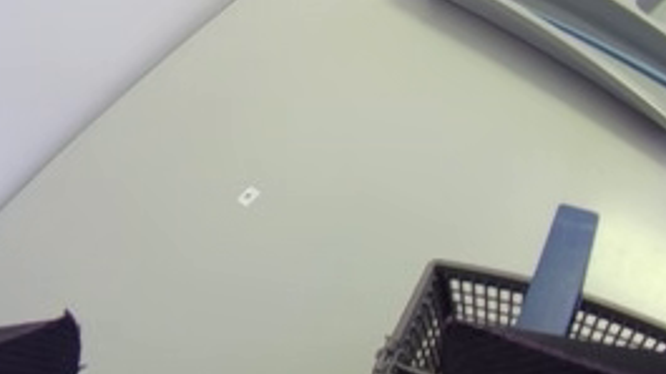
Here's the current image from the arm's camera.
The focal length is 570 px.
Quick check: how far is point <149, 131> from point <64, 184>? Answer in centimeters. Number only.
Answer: 11.9
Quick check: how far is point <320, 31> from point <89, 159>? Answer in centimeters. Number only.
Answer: 30.4
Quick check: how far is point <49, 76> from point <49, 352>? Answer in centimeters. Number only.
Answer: 60.9
